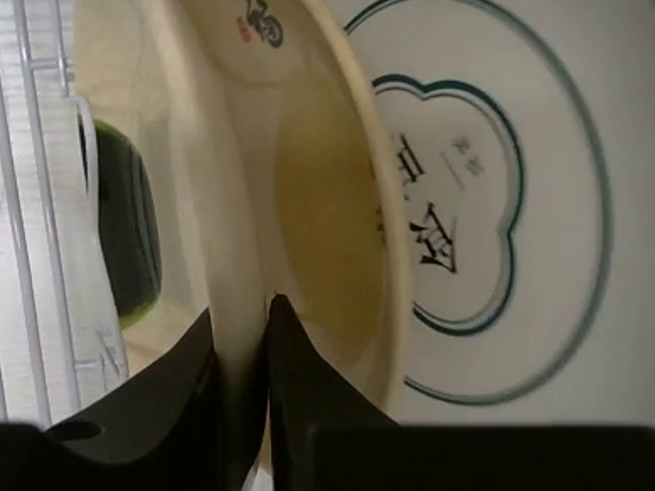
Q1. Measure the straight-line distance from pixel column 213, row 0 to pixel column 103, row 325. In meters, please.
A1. It comes to 0.142 m.

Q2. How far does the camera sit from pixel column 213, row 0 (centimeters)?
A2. Maybe 18.3 cm.

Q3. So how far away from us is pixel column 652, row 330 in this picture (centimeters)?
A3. Maybe 13.7 cm.

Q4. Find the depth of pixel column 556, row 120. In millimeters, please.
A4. Approximately 149 mm.

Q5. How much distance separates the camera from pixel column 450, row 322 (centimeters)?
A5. It's about 18.8 cm away.

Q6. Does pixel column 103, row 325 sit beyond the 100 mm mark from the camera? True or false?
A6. True

